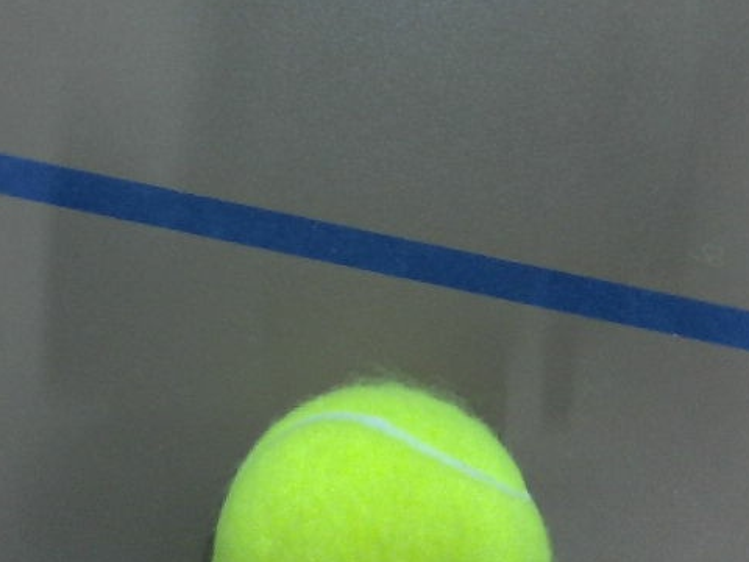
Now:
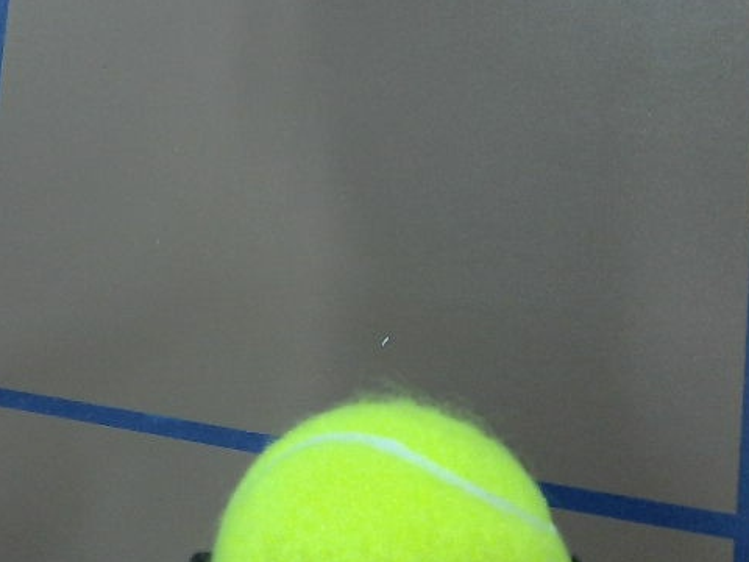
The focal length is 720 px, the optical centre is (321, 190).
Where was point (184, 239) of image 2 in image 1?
out of view
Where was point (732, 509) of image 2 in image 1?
out of view
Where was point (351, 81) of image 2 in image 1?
out of view
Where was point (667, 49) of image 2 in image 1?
out of view
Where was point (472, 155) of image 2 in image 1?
out of view
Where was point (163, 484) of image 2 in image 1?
out of view
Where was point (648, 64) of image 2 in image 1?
out of view
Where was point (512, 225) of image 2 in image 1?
out of view
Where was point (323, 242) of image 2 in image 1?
out of view
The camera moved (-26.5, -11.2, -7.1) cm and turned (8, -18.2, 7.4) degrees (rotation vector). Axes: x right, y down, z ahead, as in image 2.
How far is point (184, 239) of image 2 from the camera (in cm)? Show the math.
In image 1: out of view, so can't triangulate
Depth by eye ~ 37.5 cm
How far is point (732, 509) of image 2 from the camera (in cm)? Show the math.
In image 1: out of view, so can't triangulate
Depth by eye ~ 29.2 cm
